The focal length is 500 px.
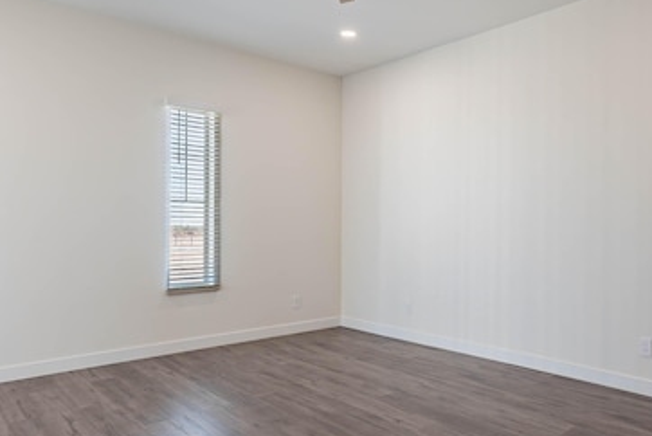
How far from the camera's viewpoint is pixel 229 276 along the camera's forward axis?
5376 millimetres

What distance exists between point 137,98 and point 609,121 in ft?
13.4

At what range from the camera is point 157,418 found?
3.31 m

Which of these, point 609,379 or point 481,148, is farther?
point 481,148

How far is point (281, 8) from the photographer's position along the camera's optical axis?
14.0 ft

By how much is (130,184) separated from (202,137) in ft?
2.71

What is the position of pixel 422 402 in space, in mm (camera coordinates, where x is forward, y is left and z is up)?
(3359, -684, -1282)

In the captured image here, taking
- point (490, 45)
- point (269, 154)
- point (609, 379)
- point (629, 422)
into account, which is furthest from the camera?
point (269, 154)

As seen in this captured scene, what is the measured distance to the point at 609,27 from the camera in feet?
11.5

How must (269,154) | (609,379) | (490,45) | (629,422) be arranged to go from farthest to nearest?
(269,154)
(490,45)
(609,379)
(629,422)

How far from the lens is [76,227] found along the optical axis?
4.60 meters

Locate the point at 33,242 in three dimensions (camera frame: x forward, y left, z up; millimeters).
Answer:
(4409, 2283, -202)

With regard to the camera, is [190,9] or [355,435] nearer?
[355,435]

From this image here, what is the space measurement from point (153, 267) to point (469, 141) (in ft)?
10.5

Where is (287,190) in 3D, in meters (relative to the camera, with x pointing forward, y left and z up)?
(5.78, 0.39, 0.31)

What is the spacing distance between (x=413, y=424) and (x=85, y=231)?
324 cm

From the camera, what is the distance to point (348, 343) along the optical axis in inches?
206

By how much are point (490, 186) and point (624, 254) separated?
1350mm

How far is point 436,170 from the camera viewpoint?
4979mm

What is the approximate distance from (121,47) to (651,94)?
4.42m

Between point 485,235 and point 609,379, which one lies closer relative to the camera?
point 609,379

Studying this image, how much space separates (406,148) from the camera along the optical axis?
17.5 feet

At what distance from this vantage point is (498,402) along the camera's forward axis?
3275 millimetres
